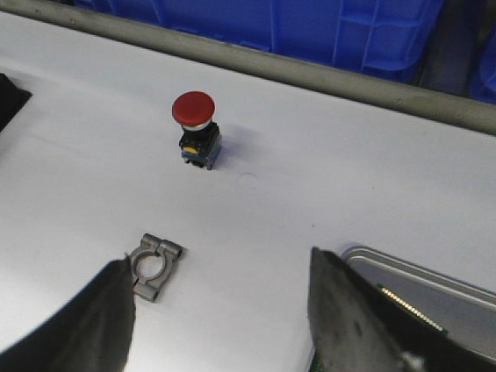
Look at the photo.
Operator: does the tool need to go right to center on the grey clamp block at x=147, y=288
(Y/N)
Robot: N
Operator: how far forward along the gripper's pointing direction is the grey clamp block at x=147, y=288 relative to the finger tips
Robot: 203 millimetres
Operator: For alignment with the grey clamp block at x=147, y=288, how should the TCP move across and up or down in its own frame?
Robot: left by 58 millimetres and down by 148 millimetres
